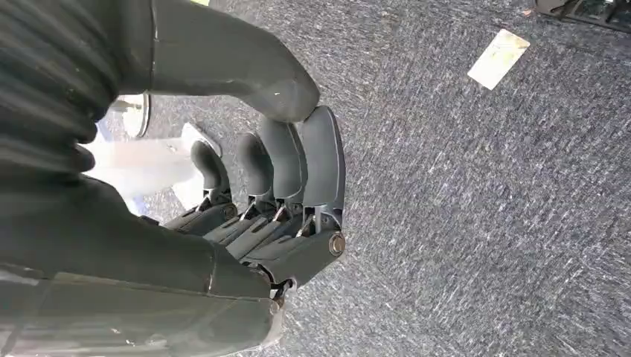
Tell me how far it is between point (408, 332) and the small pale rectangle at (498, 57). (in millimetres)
about 556 millimetres
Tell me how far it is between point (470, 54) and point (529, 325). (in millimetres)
about 476 millimetres
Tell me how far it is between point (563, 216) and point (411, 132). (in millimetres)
about 293 millimetres
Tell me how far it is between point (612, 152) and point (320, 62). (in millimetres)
about 598 millimetres
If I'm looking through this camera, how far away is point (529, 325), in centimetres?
about 52.9 centimetres
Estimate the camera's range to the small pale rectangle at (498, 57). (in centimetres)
about 54.7 centimetres
